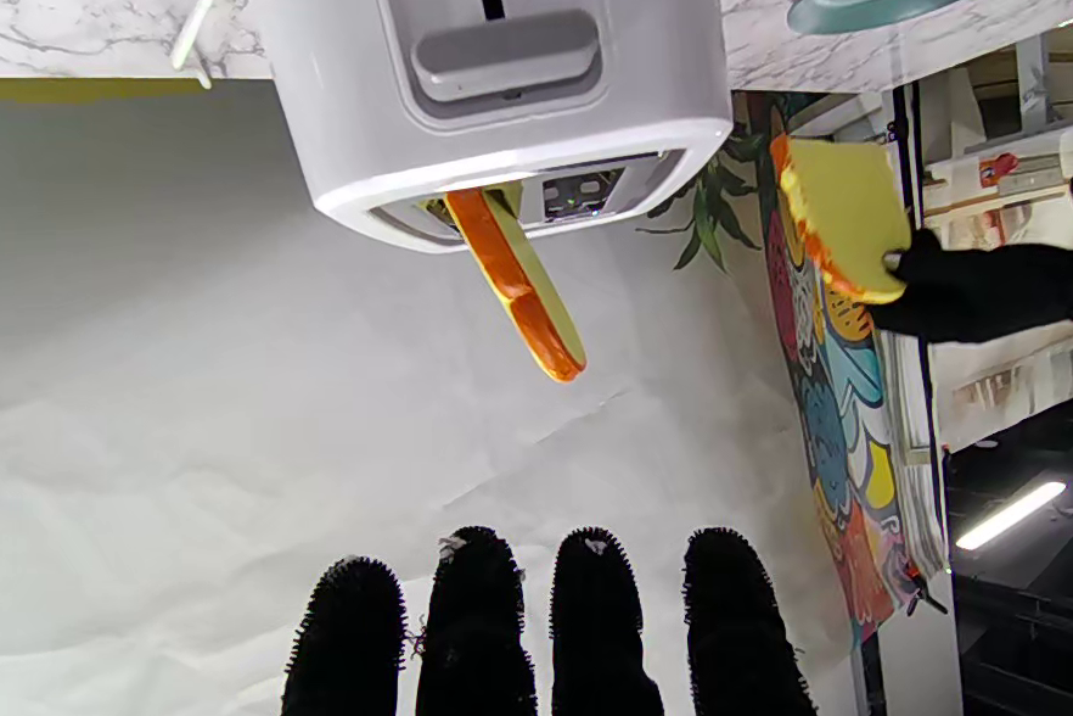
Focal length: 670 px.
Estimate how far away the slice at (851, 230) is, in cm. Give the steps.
True size ≈ 12.1 cm
Edges: (825, 141), (874, 304)
Size in the image = √((874 − 825)² + (304 − 141)²) = 170 px
Depth = focal length × true size / size in the image = 670 × 12.1 / 170 = 47.7 cm
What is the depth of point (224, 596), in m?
0.64
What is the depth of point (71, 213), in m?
0.58
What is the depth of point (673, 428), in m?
0.97
